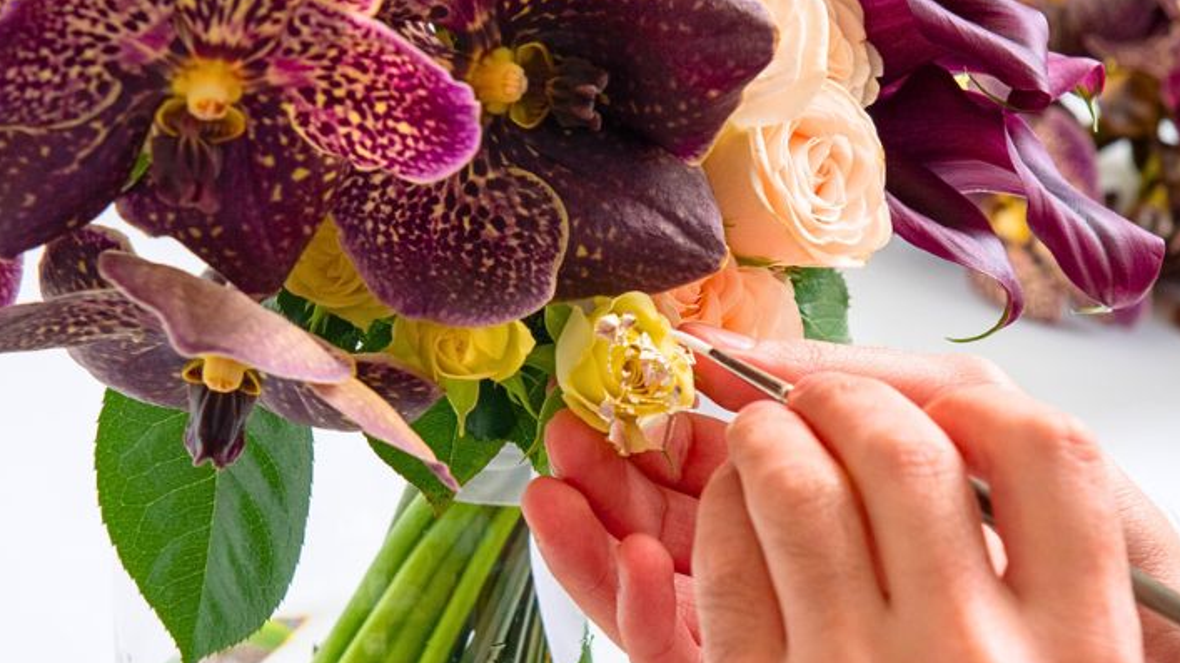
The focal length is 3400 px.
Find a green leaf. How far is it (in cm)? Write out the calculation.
Location: (202, 520)
Edge pixels: (112, 389), (259, 628)
Span in pixels = √((259 − 112)² + (628 − 389)²) = 281 px
Physical span ≈ 7.3 cm
Depth = focal length × physical span / span in pixels = 3400 × 7.3 / 281 = 88.3 cm
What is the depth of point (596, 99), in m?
0.81
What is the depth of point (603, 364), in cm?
83.0
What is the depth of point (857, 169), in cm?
85.6
